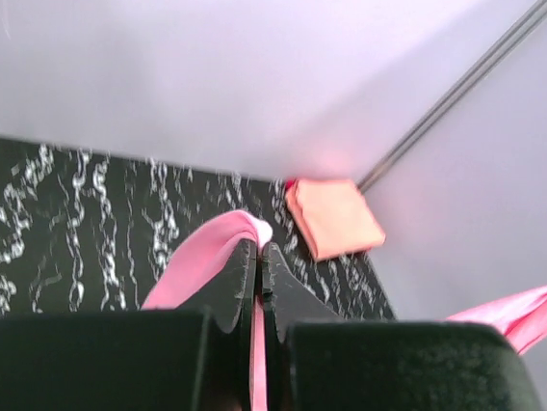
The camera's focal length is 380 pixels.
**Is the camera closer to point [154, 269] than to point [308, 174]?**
yes

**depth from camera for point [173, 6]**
0.613m

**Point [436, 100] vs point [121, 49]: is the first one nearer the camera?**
no

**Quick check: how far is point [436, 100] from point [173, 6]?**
0.696m

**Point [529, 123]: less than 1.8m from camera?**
yes

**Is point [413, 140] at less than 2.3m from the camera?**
yes

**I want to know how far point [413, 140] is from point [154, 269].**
0.763m

